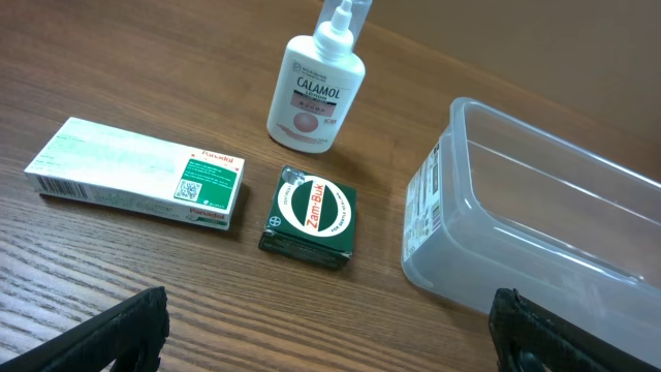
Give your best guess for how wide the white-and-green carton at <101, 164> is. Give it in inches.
2.1 inches

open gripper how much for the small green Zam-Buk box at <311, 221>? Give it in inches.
2.4 inches

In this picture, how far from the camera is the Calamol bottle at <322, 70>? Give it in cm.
24.3 centimetres

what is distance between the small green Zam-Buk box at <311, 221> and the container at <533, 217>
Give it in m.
0.238 metres

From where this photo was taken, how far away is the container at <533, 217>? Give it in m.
0.333 metres

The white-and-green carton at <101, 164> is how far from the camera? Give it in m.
0.208 metres

